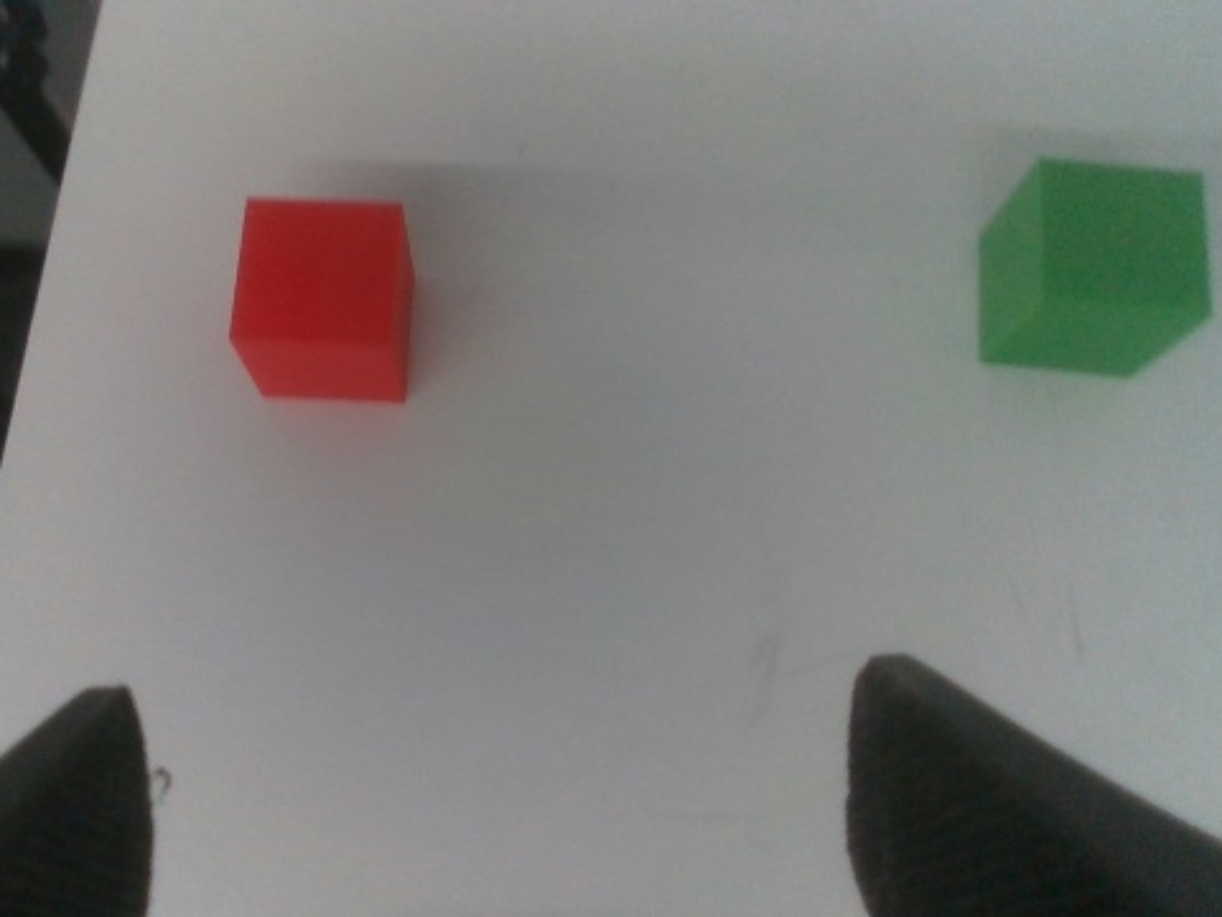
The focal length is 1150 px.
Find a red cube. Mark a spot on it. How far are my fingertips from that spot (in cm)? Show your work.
Where the fingertips would meet: pixel (509, 759), depth ≈ 11.9 cm
Red cube: pixel (324, 296), depth ≈ 34.9 cm
Ahead = object depth - fingertip depth = 34.9 - 11.9 = 23.0 cm
Right of the fingertips ≈ -4.8 cm
Down from the fingertips ≈ -8.0 cm
Total distance = √(ahead² + right² + down²) = √(23.0² + (-4.8)² + (-8.0)²) = 24.8 cm
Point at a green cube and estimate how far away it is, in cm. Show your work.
Position in the image: (1095, 263)
Edge pixels: (978, 267), (1207, 267)
Size in the image = 1207 - 978 = 229 px
Physical size ≈ 6.9 cm
Distance = focal length × physical size / size in the image = 1150 × 6.9 / 229 = 34.7 cm
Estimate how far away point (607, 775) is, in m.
0.357
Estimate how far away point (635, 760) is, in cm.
35.8
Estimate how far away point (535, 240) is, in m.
0.413
